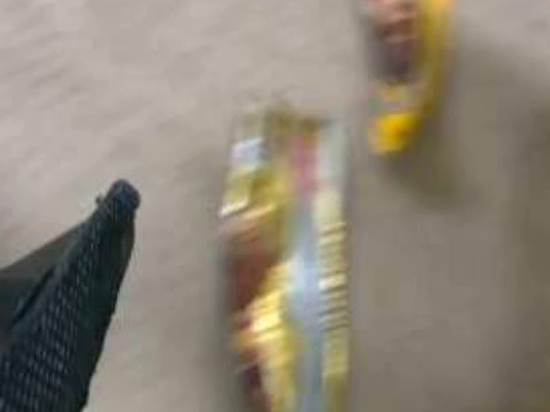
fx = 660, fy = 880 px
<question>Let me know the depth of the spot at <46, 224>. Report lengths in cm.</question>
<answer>About 39.0 centimeters.</answer>
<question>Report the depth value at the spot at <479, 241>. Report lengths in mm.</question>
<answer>About 443 millimeters.</answer>
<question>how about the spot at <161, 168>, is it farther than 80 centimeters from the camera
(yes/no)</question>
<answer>No.</answer>
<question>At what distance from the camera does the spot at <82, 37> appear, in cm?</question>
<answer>About 44.9 centimeters.</answer>
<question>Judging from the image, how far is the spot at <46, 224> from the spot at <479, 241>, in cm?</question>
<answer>About 27.5 centimeters.</answer>
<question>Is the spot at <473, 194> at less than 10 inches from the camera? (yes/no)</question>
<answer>No.</answer>
